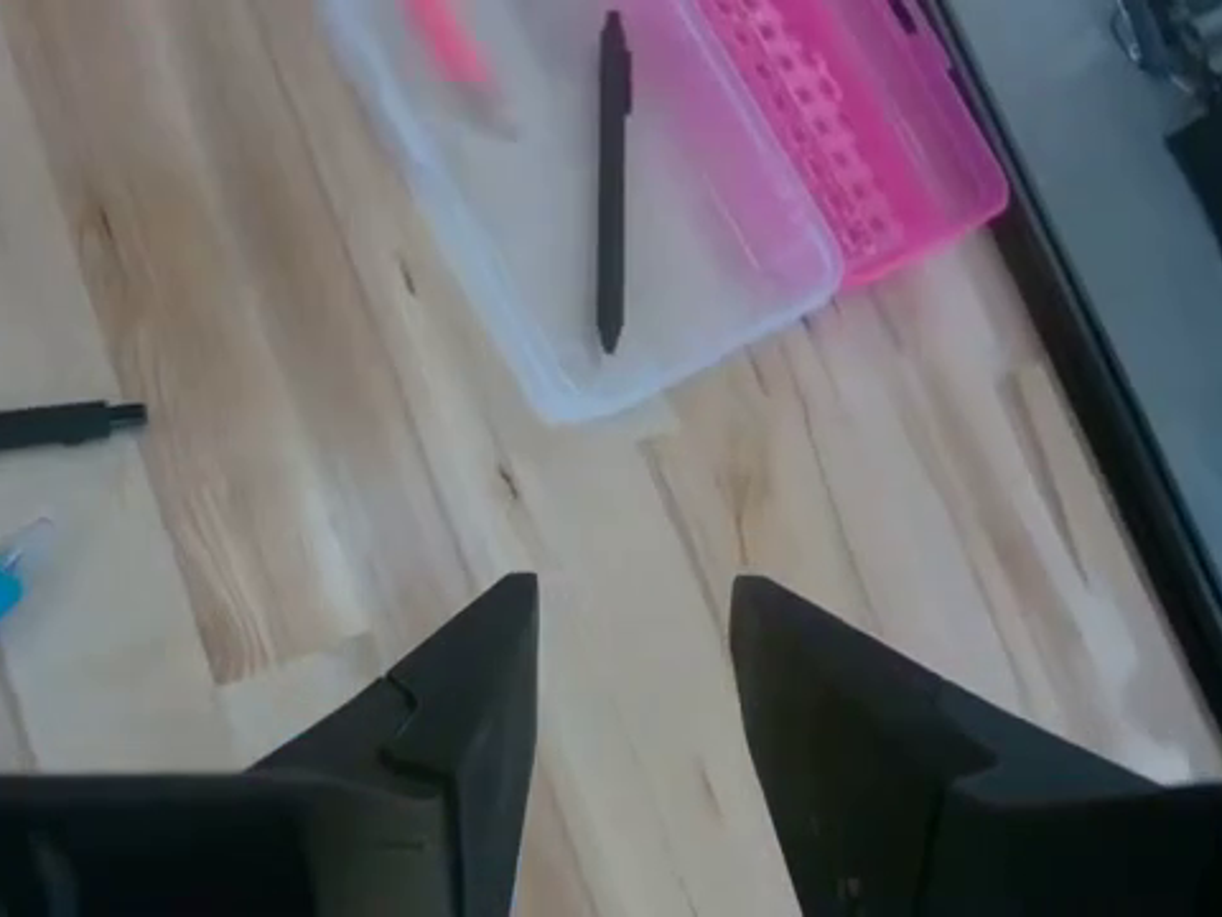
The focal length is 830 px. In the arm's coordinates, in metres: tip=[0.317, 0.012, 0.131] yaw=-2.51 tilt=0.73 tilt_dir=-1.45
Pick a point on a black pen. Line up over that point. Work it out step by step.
Black pen: pixel (617, 52)
Going straight down, the gripper lands at: (392, 649)
Error right in the picture ≈ 0.077 m
Error up in the picture ≈ 0.235 m
Picture right, in the arm's axes = (cos(yaw), sin(yaw)) = (cos(-2.51), sin(-2.51)) = (-0.807, -0.590)
Picture up, in the arm's axes = (-sin(yaw), cos(yaw)) = (0.590, -0.807)
Move = error right * picture right + error up * picture up = 0.077 * (-0.807, -0.590) + 0.235 * (0.590, -0.807) = (0.077, -0.235) m
Goal = tip + move = (0.317, 0.012) + (0.077, -0.235) = (0.394, -0.223) m
Length of the move = sqrt(0.077^2 + (-0.235)^2) = 0.247 m
Lined up already (within 0.02 m)? 0.247 >= 0.02, so no
